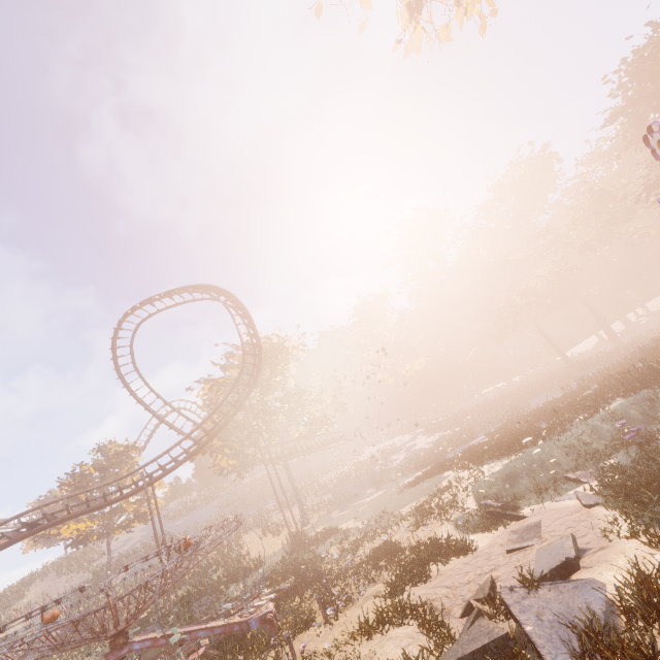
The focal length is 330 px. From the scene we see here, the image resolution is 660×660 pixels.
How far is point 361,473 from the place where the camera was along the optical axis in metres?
40.2

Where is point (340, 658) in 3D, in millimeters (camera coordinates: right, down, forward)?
(253, 7683, 7719)

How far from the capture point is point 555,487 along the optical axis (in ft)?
40.6

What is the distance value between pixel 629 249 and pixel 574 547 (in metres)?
82.3

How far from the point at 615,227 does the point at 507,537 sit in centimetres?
6034

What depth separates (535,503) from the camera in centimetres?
1191

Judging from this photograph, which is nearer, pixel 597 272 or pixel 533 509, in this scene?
pixel 533 509

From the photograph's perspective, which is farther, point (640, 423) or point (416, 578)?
point (640, 423)

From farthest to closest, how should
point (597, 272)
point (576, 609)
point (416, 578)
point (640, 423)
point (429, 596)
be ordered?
point (597, 272) > point (640, 423) > point (416, 578) > point (429, 596) > point (576, 609)

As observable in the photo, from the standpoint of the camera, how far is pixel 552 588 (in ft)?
21.5

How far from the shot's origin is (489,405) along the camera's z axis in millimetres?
48531

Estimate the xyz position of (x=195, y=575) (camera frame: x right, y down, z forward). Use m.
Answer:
(-12.83, 23.45, 31.47)

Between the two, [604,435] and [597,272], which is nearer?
[604,435]

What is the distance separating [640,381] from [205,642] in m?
25.6

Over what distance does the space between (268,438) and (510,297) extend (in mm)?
43070

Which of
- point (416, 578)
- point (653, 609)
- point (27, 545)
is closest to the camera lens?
point (653, 609)

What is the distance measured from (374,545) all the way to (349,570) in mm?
1836

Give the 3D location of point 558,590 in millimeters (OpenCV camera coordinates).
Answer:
(4453, 5077, 6434)

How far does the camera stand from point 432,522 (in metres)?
14.4

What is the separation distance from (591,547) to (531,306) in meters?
51.2

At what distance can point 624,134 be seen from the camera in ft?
127

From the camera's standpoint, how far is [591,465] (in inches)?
504

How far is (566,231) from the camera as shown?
53688 millimetres
